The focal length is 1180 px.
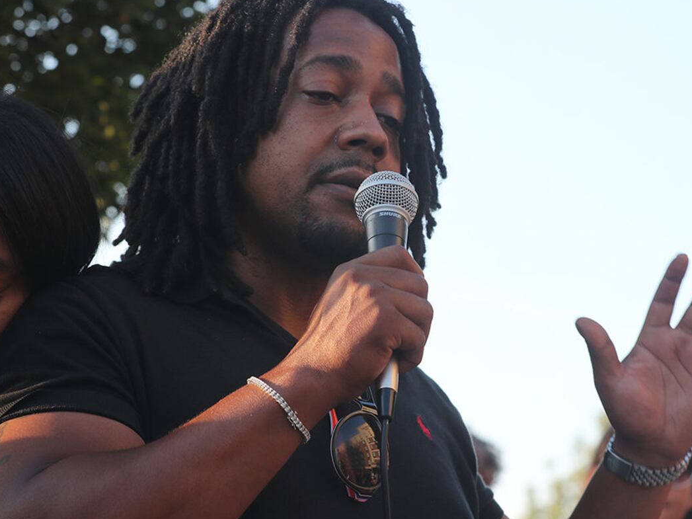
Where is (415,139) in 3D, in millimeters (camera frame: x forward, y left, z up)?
(3428, -201, 349)

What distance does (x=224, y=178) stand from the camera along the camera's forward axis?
312 centimetres

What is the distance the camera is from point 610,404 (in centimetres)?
298

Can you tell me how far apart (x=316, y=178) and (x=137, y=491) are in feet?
3.69

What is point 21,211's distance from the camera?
8.84ft

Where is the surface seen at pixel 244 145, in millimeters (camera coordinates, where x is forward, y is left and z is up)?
(3127, 269, 305)

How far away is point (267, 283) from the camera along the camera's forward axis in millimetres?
3047

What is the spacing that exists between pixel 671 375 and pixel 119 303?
141 centimetres

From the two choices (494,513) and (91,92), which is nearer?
(494,513)

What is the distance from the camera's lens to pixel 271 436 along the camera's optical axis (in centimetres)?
217

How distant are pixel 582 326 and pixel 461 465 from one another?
48cm

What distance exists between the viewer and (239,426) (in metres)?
2.16

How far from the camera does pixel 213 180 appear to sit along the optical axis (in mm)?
3173

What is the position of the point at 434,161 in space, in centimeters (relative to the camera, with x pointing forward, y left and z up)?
(358, -27, 30)

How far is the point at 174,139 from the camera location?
10.7ft

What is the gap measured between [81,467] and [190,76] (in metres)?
1.49

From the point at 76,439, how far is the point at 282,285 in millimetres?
919

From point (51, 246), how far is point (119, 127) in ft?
13.9

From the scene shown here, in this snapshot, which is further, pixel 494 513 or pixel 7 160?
pixel 494 513

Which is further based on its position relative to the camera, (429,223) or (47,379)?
(429,223)

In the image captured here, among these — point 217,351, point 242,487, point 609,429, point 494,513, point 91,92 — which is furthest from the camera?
point 91,92

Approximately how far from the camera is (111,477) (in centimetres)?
211

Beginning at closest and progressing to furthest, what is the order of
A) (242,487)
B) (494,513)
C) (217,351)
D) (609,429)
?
(242,487), (217,351), (494,513), (609,429)
